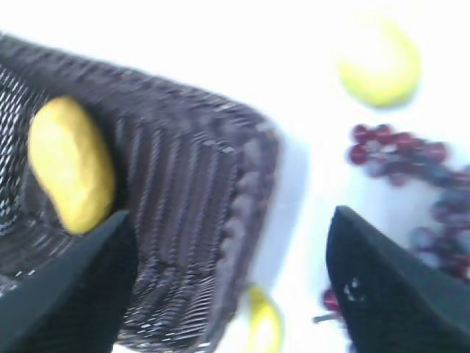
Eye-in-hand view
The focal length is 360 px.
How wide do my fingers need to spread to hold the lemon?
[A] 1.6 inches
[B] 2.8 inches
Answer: [B] 2.8 inches
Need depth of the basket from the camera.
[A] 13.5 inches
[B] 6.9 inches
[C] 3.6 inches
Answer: [A] 13.5 inches
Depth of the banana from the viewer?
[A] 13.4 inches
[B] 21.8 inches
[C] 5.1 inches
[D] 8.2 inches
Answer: [A] 13.4 inches
